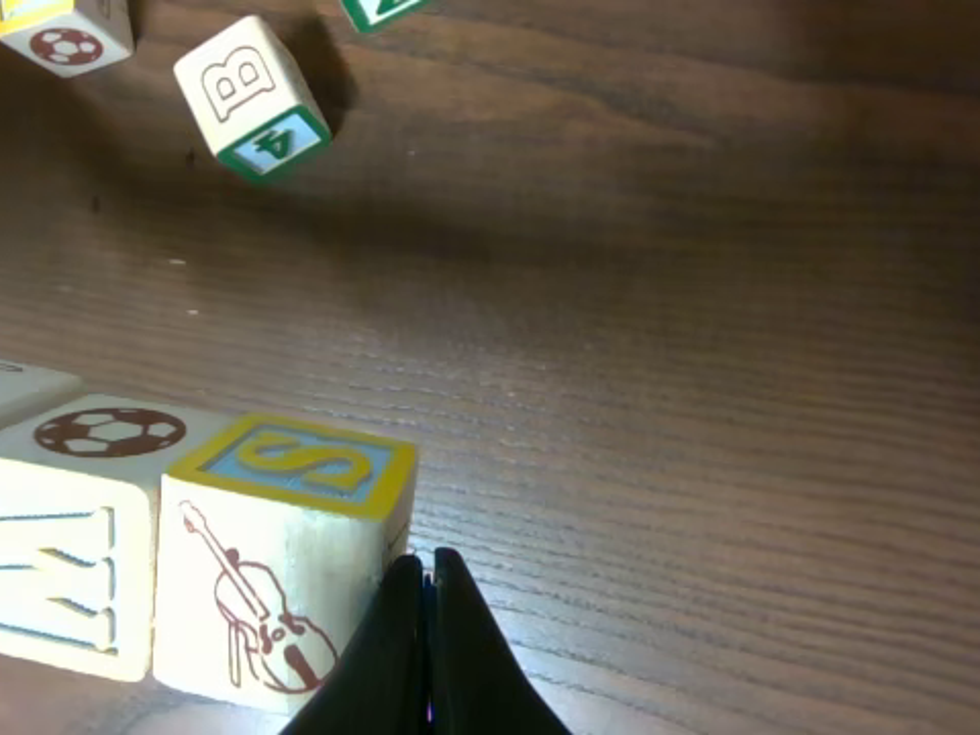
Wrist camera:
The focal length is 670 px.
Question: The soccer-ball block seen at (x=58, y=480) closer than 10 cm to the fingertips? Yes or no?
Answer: yes

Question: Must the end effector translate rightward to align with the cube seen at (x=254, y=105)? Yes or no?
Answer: no

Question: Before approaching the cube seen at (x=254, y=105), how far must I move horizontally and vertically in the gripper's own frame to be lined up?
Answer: Move 43 mm left and 61 mm up.

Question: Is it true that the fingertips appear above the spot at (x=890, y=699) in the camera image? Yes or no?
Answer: Yes.

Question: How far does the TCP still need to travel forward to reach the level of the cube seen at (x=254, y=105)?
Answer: Looks like 121 mm.

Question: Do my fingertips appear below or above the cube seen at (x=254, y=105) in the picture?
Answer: In the picture, the fingertips are below the cube seen at (x=254, y=105).

